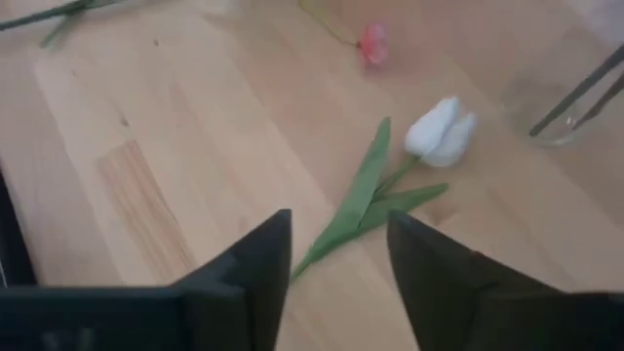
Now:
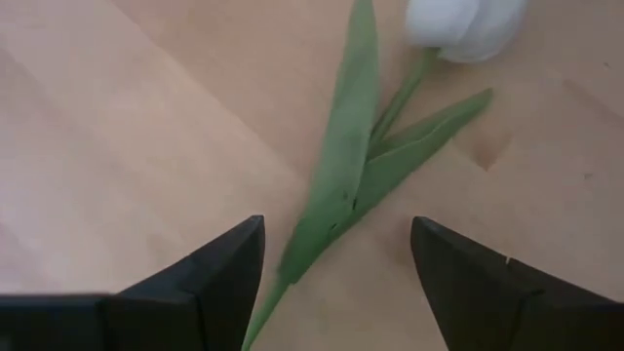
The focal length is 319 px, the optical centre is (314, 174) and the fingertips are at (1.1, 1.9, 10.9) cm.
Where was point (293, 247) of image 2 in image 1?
[319, 240]
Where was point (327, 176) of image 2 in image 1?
[349, 206]
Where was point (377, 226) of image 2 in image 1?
[369, 244]
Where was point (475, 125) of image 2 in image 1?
[435, 201]
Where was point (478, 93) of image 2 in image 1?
[439, 183]
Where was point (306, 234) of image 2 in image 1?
[328, 234]
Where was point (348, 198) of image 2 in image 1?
[356, 220]
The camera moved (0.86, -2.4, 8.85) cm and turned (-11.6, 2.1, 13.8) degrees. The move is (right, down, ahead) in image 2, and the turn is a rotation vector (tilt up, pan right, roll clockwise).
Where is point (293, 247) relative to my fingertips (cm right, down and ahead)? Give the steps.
Same point in image 1: (319, 240)
Lens distortion: small
With the camera's turn undone = (319, 240) rotated by (11.6, -2.1, -13.8) degrees = (315, 173)
Parallax in y = 173 - 247 = -74 px
Pixels from centre = 173 - 174 = -1 px
Depth = (focal length * move down - pixels from centre * move ahead) / parallax = (319 * (-2.4) - (-1) * 8.85) / (-74) = (-765.6 - (-8.85)) / (-74) = -756.75 / (-74) = 10.2 cm
Right of the camera = (x - centre x) * depth / focal length = (293 - 314) * 10.2 / 319 = -0.7 cm
Down from the camera = (y - centre y) * depth / focal length = (247 - 174) * 10.2 / 319 = 2.3 cm
From the fingertips = (right, down, depth) - fingertips = (-0.7, 2.3, 10.2) - (1.1, 1.9, 10.9) = (-1.8, 0.4, -0.7) cm
Between the fingers? yes
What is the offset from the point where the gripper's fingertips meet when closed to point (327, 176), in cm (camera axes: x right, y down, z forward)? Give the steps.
Same point in image 1: (349, 206)
Lens distortion: small
With the camera's turn undone = (349, 206) rotated by (11.6, -2.1, -13.8) degrees = (336, 134)
Parallax in y = 134 - 176 = -42 px
Pixels from centre = 134 - 174 = -40 px
Depth = (focal length * move down - pixels from centre * move ahead) / parallax = (319 * (-2.4) - (-40) * 8.85) / (-42) = (-765.6 - (-354)) / (-42) = -411.6 / (-42) = 9.8 cm
Right of the camera = (x - centre x) * depth / focal length = (327 - 314) * 9.8 / 319 = 0.4 cm
Down from the camera = (y - centre y) * depth / focal length = (176 - 174) * 9.8 / 319 = 0.1 cm
From the fingertips = (right, down, depth) - fingertips = (0.4, 0.1, 9.8) - (1.1, 1.9, 10.9) = (-0.7, -1.8, -1.1) cm
Between the fingers? no
